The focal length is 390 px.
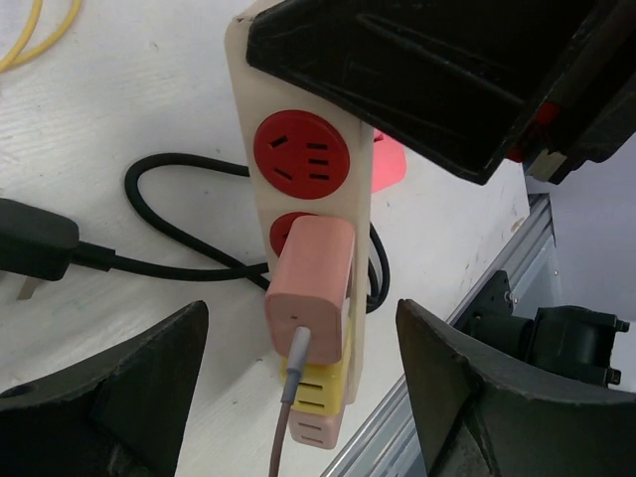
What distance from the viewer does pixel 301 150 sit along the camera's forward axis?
0.132 metres

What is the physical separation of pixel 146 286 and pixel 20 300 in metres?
0.057

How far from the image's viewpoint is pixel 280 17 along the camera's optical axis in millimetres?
106

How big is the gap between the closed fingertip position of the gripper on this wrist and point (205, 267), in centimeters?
11.4

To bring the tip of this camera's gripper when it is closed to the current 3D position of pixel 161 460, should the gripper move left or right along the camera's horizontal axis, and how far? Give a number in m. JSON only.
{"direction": "left", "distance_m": 0.035}

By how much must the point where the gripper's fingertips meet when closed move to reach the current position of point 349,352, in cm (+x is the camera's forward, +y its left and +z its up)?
(3.2, -2.0, -2.7)

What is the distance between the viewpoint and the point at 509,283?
0.523 m

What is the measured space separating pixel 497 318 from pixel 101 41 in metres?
0.440

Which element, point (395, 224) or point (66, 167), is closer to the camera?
point (66, 167)

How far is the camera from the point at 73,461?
0.215ft

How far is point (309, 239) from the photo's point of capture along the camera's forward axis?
14.0 centimetres

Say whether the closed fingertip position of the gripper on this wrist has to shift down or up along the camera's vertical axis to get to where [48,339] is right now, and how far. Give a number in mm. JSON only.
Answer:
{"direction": "down", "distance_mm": 23}

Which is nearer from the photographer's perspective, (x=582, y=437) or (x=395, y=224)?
(x=582, y=437)

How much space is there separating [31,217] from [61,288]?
4.1 cm

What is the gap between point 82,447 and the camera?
0.225 feet

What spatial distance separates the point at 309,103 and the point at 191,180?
134mm

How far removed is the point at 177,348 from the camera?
11.4 cm

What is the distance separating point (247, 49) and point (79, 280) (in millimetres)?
151

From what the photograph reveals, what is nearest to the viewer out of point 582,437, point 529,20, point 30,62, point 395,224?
point 582,437

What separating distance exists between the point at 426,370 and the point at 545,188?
0.621 m

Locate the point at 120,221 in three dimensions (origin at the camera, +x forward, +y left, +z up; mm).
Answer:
(207, 110, 11)

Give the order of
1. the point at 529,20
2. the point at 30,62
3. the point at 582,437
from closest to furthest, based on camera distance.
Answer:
the point at 582,437
the point at 529,20
the point at 30,62

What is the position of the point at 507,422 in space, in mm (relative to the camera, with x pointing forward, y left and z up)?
(63, -30, -30)

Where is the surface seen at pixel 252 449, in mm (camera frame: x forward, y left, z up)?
(271, 50, -146)

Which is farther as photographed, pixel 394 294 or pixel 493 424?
pixel 394 294

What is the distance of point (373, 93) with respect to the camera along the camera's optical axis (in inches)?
4.31

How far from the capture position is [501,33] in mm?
90
